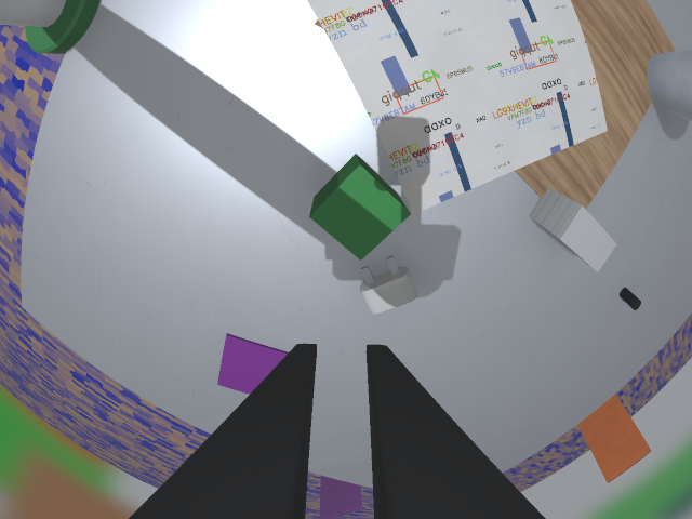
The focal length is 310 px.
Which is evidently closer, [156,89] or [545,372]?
[156,89]

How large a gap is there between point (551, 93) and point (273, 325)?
32.5 centimetres

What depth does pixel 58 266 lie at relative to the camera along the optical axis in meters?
0.254

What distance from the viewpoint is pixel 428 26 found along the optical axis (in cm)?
17.2

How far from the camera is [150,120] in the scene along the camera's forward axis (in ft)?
0.647

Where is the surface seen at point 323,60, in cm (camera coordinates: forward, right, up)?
(18.6, -1.5, 13.8)

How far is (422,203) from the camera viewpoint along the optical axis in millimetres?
236

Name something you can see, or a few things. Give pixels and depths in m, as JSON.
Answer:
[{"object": "cap", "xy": [629, 298], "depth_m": 0.274}, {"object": "block", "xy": [358, 208], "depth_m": 0.192}, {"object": "tile", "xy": [247, 363], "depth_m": 0.313}, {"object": "plug", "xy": [387, 288], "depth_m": 0.249}]

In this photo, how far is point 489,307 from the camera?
11.39 inches

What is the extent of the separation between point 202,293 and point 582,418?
68.6 centimetres

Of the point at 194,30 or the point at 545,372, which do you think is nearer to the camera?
the point at 194,30

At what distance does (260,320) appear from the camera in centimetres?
28.8

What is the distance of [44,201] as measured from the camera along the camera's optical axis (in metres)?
0.218

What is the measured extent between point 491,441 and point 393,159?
48.4 cm

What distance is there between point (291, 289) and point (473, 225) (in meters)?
0.166

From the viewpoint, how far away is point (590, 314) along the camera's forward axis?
0.305 m

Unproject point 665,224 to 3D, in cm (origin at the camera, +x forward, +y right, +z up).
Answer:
(24.8, 40.5, 4.5)
